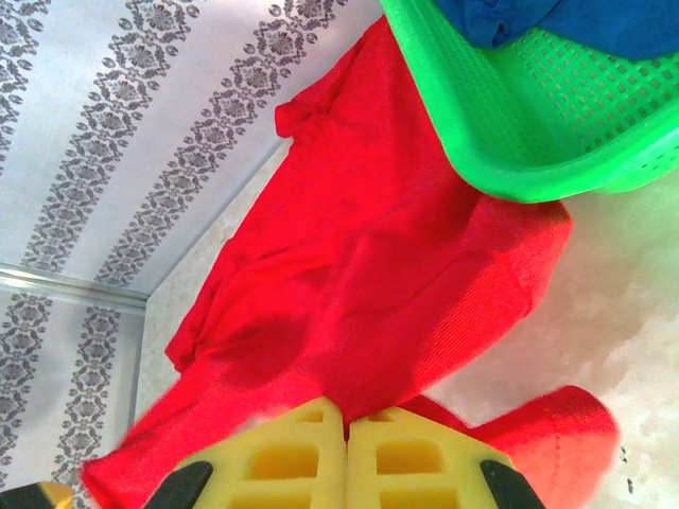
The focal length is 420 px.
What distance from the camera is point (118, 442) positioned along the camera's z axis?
0.815 m

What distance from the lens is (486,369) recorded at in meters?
0.280

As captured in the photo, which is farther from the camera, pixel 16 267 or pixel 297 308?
pixel 16 267

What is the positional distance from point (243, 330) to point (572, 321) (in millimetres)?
375

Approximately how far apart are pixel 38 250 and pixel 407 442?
0.940 m

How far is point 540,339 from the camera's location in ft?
0.848

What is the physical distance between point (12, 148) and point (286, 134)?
41.0 cm

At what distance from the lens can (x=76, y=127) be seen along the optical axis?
0.594m

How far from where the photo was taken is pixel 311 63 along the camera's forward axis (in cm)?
55.9

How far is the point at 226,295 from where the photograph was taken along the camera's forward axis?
1.813ft

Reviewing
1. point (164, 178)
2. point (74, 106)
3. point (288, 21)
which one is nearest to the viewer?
point (288, 21)

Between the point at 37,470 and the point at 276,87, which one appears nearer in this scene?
the point at 276,87

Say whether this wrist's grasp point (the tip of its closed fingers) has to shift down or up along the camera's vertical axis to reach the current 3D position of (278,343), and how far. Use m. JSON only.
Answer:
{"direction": "down", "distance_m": 0.055}

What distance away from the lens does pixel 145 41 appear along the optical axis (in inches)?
20.05

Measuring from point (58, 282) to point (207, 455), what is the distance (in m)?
0.984

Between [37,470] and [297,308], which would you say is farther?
[37,470]

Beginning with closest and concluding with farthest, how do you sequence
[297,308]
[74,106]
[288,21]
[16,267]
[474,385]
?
1. [474,385]
2. [297,308]
3. [288,21]
4. [74,106]
5. [16,267]

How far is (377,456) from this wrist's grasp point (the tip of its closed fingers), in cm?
2.6

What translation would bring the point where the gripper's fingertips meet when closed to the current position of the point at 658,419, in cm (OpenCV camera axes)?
(15.7, 4.4, 11.1)

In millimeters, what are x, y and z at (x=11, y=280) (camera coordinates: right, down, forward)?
(-650, 42, 816)

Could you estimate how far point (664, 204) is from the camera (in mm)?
227

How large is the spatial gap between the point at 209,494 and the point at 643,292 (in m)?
0.248

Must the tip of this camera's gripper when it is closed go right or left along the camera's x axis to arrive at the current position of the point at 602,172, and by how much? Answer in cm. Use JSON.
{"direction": "right", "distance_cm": 10.5}

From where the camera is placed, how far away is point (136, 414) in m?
0.791

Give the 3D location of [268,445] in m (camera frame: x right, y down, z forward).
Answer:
(-0.012, 0.031, 0.070)

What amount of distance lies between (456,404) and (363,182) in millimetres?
236

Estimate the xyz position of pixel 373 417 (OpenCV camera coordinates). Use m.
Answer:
(0.007, 0.031, 0.080)
